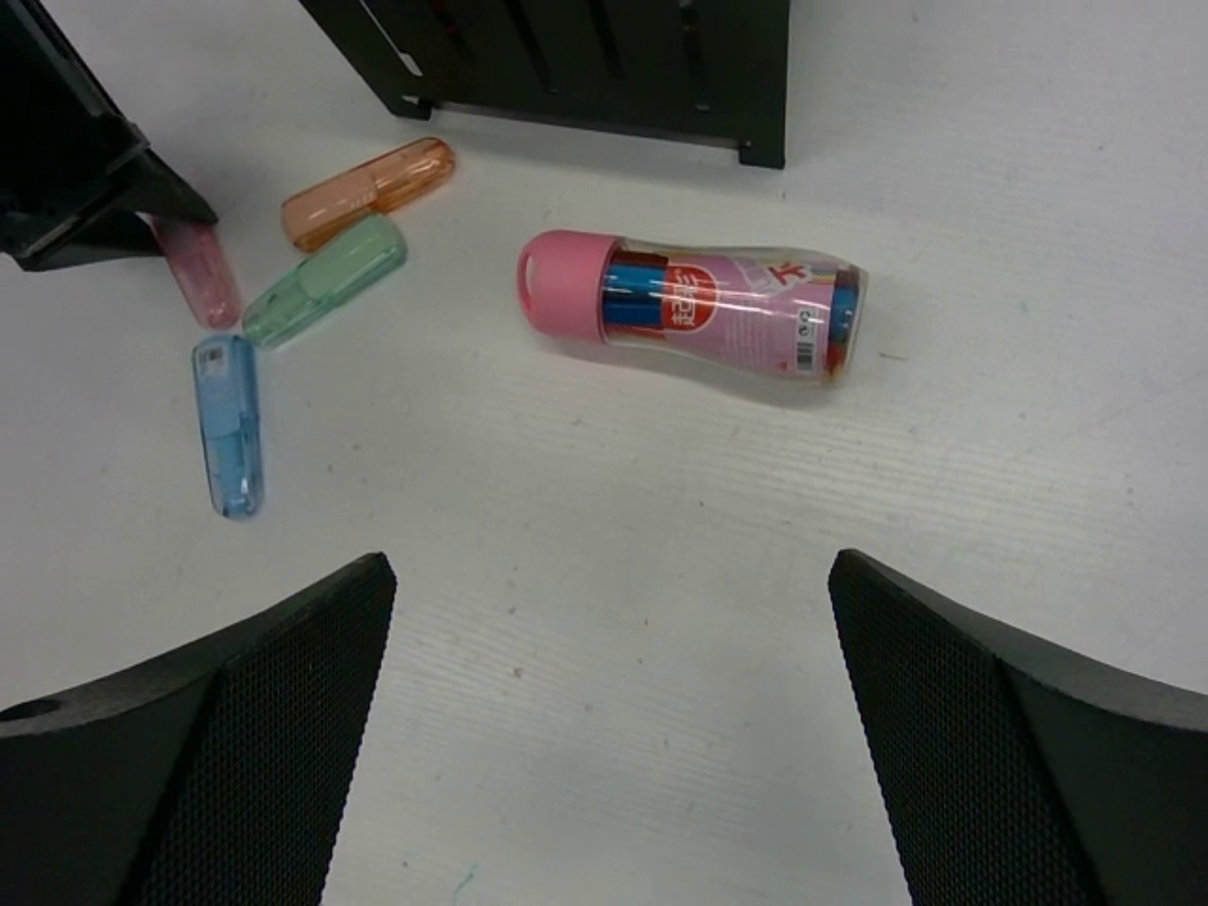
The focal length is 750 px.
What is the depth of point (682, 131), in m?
0.302
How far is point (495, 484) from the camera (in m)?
0.315
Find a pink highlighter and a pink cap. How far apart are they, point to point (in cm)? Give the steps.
Pink highlighter: pixel (195, 270), depth: about 34.8 cm
Pink cap: pixel (567, 287), depth: about 28.3 cm
Gap in the image plane: about 18.2 cm
Depth gap = 34.8 - 28.3 = 6.5 cm
Distance = sqrt(gap in the image plane^2 + depth gap^2) = sqrt(18.2^2 + 6.5^2) = 19.3 cm
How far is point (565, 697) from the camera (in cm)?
29.5
